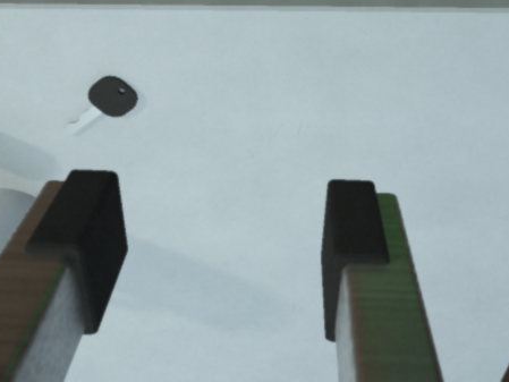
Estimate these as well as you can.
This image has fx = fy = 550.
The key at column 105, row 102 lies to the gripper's left.
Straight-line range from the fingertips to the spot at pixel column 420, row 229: 33 centimetres.
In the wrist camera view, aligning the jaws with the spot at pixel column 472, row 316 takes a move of 17 centimetres to the right and 33 centimetres down.
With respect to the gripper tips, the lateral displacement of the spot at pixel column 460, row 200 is 13 centimetres to the right.
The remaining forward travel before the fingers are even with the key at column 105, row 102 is 21 centimetres.
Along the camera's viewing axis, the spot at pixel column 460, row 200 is 39 centimetres out.
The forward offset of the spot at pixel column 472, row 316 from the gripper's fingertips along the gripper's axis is 25 centimetres.
